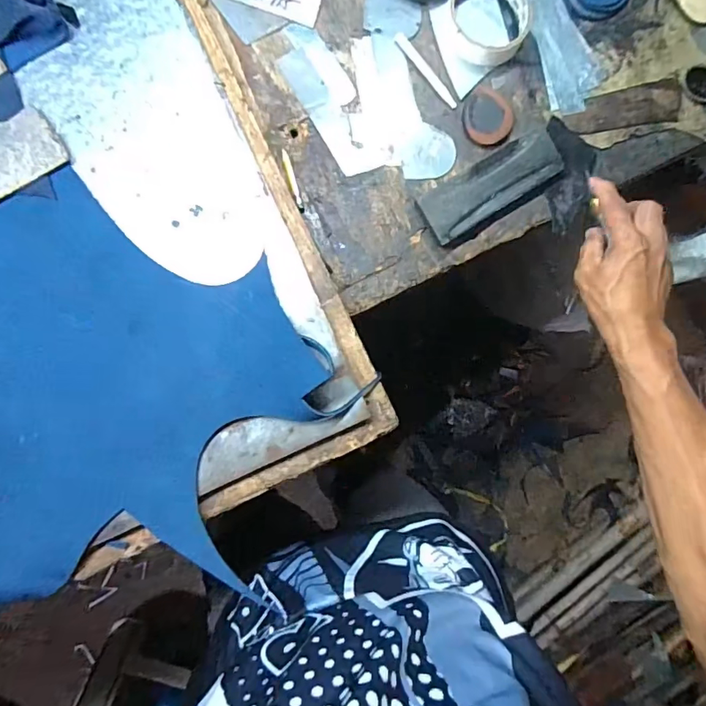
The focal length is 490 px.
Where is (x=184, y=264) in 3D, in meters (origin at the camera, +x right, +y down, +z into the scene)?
(-0.150, -0.080, 0.447)

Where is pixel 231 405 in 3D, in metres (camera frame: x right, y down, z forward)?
(-0.106, 0.045, 0.439)

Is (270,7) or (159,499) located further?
(270,7)

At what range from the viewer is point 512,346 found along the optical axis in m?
1.347

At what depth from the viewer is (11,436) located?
0.444m

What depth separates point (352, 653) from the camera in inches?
13.56

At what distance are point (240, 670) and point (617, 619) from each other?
130.4 centimetres

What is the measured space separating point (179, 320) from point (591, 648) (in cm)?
142.8

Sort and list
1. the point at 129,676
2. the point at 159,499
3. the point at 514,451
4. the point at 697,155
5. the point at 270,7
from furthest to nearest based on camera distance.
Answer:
the point at 514,451, the point at 129,676, the point at 697,155, the point at 270,7, the point at 159,499

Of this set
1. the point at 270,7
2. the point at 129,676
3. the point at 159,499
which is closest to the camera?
the point at 159,499

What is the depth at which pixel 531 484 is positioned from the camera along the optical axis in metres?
1.388

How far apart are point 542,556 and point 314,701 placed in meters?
1.289

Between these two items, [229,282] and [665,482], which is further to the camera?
[229,282]

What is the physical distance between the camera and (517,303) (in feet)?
4.355

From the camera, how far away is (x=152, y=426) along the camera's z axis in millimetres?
444

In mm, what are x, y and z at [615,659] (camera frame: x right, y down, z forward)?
(703, 816, 1280)

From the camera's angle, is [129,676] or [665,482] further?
[129,676]

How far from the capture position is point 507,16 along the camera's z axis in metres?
0.490

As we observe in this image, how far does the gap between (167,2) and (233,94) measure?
0.103 m

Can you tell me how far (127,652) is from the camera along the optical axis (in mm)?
1168

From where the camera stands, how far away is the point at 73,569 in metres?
0.435

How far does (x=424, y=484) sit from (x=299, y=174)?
103.3 centimetres

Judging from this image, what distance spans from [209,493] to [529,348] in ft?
3.653
